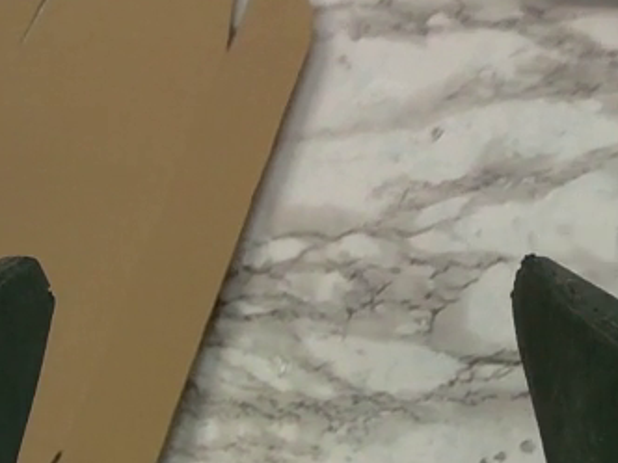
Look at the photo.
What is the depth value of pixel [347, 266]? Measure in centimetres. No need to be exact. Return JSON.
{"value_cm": 41}
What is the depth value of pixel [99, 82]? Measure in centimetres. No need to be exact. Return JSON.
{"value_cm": 53}
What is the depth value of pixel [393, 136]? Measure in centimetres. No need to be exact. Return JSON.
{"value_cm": 44}
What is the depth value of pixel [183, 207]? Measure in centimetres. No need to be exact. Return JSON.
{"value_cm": 46}
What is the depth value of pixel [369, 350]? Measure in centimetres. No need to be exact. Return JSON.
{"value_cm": 39}
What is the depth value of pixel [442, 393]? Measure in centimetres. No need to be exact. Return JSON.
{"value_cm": 37}
